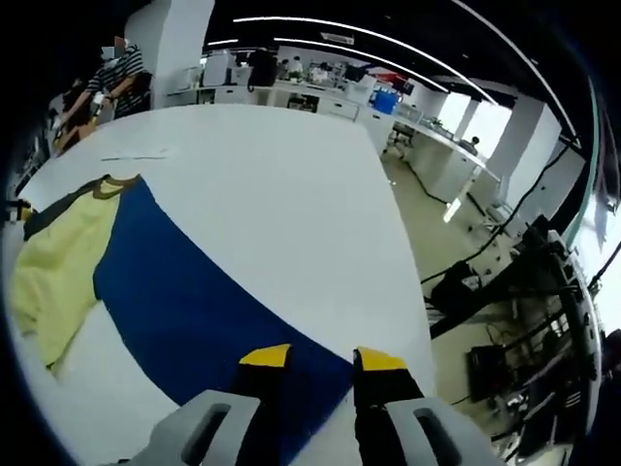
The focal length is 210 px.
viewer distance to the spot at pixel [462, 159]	1854 millimeters
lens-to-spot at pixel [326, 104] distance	1646 millimeters
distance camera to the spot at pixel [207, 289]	156 millimeters
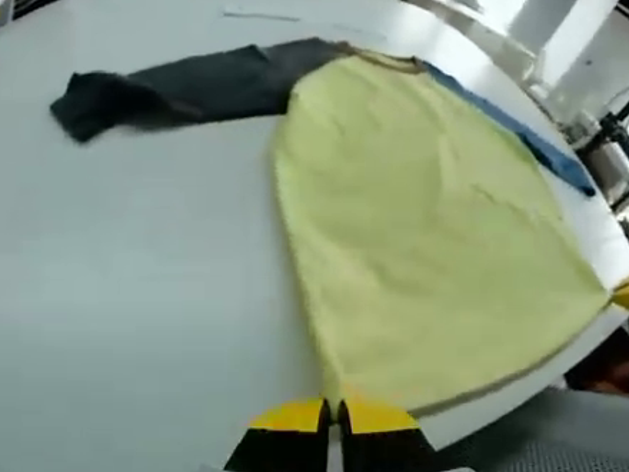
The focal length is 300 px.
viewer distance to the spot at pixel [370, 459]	60 millimeters
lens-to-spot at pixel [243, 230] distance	175 millimeters
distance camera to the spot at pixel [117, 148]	190 millimeters
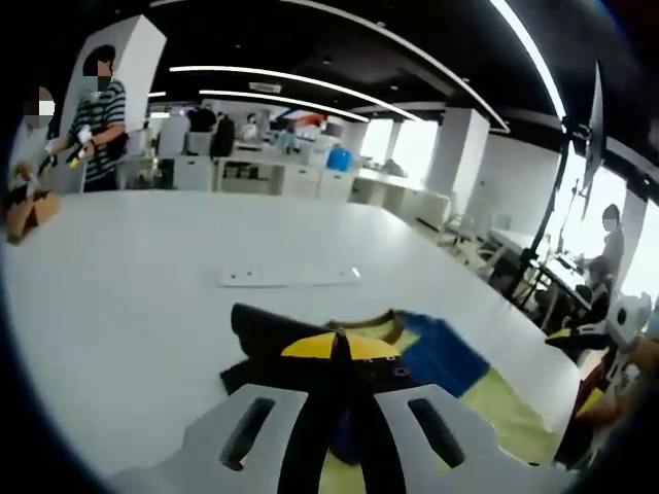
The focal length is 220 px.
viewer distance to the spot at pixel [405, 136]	4995 millimeters
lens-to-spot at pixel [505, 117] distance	2802 millimeters
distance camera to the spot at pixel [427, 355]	300 millimeters
